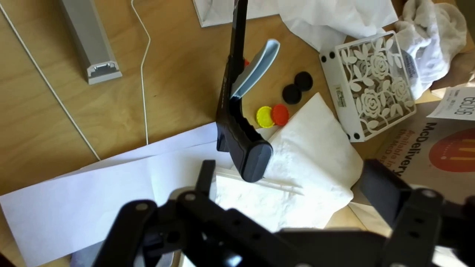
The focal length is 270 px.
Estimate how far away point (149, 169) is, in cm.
32.1
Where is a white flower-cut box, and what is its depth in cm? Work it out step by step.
Pixel: (363, 66)
Edge pixels: (356, 40), (384, 130)
Size in pixels = sqrt((384 - 356)**2 + (130 - 40)**2) = 94 px
Physical size ~ 15.4 cm
Distance = focal length * physical size / size in pixels = 270 * 15.4 / 94 = 44.2 cm
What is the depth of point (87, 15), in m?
0.269
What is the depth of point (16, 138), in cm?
27.8
